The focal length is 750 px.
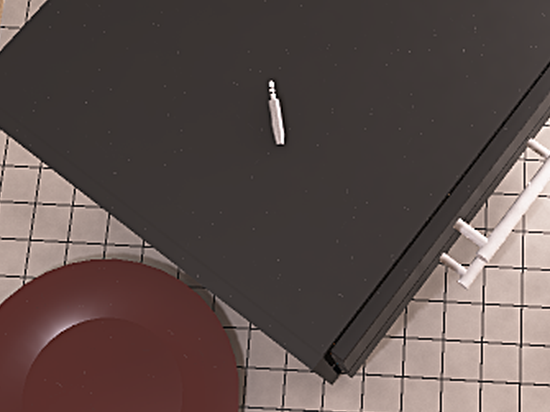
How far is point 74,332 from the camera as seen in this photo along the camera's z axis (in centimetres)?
73.1

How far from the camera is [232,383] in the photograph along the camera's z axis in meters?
0.688

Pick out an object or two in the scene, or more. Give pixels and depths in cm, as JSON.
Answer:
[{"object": "plate", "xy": [97, 401], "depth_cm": 71.0}]

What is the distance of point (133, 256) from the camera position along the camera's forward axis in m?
0.748

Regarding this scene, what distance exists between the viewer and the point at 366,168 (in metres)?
0.486

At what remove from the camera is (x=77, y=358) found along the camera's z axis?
72.3 cm

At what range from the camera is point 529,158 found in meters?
0.725

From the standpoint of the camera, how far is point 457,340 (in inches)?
27.01

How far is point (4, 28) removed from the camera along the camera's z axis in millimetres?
831
